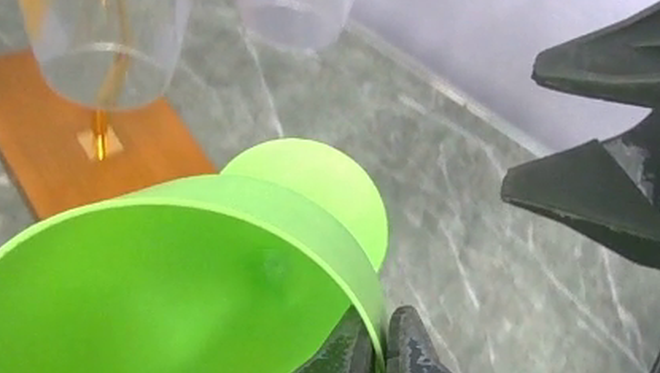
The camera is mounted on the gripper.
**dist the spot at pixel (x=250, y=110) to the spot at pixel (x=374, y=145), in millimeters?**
approx. 107 mm

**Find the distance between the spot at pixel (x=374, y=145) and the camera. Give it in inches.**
approx. 23.5 in

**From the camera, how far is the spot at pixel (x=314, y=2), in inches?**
approx. 14.6 in

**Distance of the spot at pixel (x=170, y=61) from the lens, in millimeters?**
approx. 334 mm

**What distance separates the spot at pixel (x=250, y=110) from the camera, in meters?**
approx. 0.591 m

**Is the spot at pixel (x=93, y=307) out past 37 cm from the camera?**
nope

